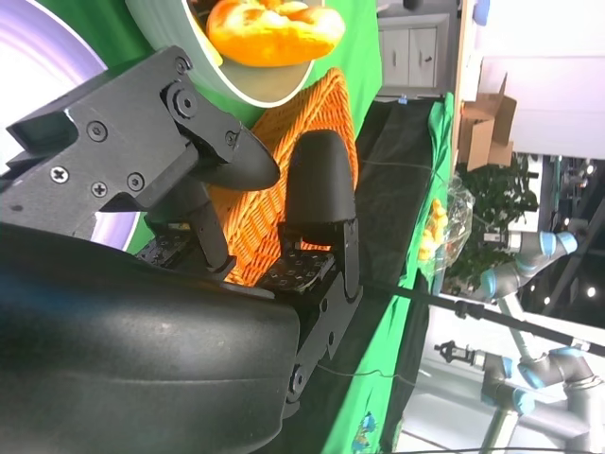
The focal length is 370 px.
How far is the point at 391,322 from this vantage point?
0.956 m

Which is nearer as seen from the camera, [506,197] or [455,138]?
[455,138]

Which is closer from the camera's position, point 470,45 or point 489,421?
point 489,421

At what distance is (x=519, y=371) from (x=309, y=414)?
3.688 feet

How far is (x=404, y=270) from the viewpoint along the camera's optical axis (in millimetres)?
1018

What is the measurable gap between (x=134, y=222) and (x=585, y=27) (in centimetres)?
260.7

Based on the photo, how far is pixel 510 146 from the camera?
249.7 cm

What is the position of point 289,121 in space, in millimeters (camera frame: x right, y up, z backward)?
(-18, 109, -385)

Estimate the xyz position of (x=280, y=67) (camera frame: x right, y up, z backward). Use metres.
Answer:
(-0.024, 0.146, -0.337)

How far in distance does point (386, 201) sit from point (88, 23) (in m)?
0.978

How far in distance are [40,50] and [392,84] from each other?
237.8cm

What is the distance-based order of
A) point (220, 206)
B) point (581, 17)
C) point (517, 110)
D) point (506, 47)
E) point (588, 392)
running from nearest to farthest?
point (220, 206), point (588, 392), point (581, 17), point (506, 47), point (517, 110)

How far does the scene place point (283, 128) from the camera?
38.6cm

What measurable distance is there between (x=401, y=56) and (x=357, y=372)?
1994 mm

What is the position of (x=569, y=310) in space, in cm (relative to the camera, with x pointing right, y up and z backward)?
(377.7, -121.9, -523.3)

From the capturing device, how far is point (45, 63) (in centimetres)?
22.2

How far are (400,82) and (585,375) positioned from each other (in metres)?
1.808

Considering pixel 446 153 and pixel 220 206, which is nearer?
pixel 220 206

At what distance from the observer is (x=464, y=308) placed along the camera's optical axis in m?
0.870

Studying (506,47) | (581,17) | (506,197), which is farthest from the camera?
(506,197)

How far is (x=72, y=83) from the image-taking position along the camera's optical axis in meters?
0.235

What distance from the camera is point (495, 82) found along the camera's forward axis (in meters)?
2.390

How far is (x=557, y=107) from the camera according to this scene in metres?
2.373
